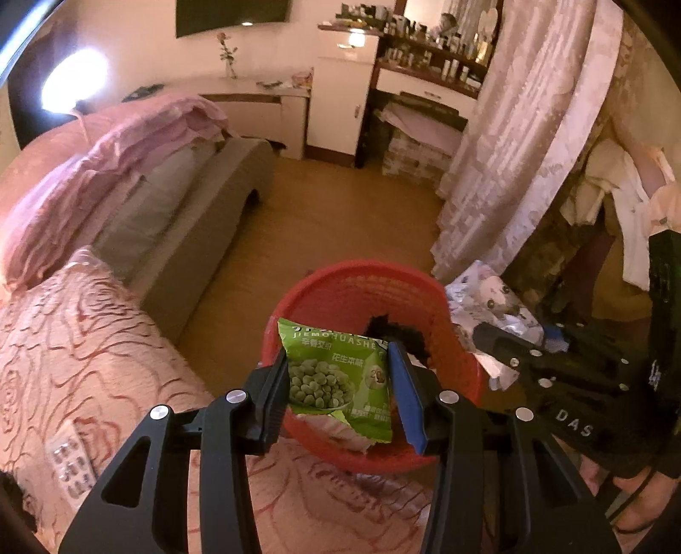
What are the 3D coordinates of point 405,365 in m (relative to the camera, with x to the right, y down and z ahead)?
(0.024, 0.031, 0.093)

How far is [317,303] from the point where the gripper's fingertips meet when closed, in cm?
13.2

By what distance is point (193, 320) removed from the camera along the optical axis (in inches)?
30.46

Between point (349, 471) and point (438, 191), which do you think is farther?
point (438, 191)

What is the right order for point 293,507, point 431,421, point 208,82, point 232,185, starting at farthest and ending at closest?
point 208,82 → point 232,185 → point 293,507 → point 431,421

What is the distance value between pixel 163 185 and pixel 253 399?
0.740 metres

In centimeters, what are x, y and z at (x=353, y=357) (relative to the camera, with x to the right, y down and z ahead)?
(0.5, 3.1, 10.6)

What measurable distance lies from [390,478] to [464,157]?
1.166m

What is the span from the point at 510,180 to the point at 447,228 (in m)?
0.375

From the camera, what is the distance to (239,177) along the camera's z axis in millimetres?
824

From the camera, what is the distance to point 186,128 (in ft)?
1.994

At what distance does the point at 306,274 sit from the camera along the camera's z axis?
3.065 ft

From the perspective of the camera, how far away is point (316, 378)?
0.099 metres

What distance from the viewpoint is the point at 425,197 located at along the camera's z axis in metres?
1.301

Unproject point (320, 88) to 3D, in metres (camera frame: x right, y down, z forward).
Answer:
(-0.094, -0.945, 1.011)

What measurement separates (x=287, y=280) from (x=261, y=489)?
82.4cm

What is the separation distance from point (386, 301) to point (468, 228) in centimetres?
57.1

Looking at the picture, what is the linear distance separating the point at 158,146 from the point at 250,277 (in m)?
0.548

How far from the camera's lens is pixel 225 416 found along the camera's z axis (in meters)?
0.062

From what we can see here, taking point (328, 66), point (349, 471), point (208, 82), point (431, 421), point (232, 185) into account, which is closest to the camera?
point (431, 421)

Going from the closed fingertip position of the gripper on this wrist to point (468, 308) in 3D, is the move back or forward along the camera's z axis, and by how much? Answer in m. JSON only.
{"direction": "forward", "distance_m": 0.021}

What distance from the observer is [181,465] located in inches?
2.04

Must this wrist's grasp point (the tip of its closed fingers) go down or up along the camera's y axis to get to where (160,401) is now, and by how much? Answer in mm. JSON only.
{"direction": "down", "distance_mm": 40}

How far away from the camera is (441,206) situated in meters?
1.273

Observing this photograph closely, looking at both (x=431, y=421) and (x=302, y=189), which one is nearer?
(x=431, y=421)

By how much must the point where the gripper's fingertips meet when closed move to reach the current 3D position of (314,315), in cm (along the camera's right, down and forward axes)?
(-2.5, -0.3, 12.6)

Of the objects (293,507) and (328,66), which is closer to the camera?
(293,507)
